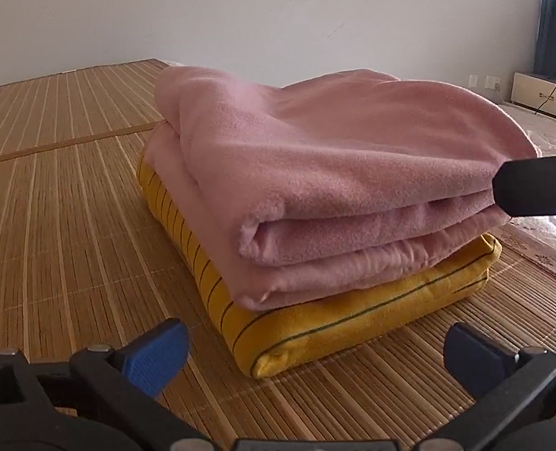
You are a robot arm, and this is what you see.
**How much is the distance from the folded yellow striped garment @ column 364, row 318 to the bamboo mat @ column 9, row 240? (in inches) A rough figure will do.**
12 inches.

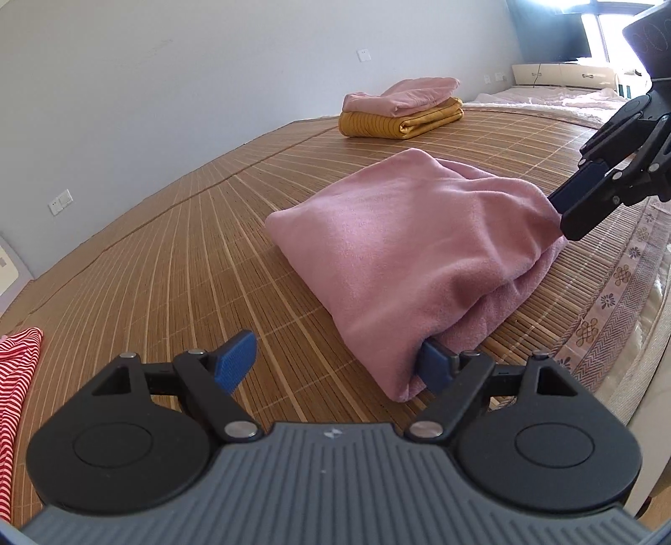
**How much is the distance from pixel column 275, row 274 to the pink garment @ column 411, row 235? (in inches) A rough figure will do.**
6 inches.

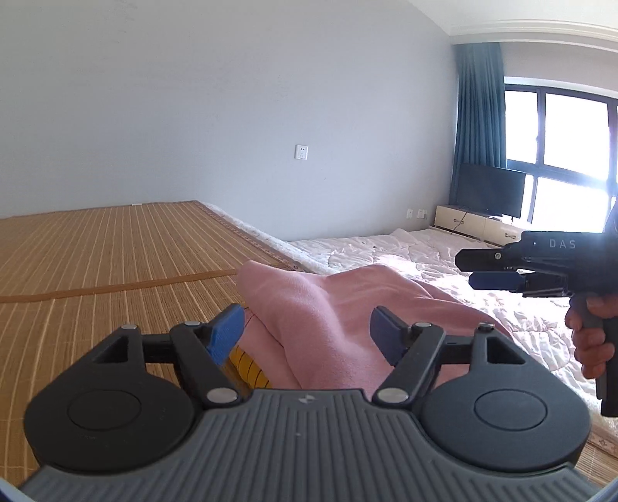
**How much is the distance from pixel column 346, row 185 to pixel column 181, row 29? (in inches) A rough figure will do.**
57 inches.

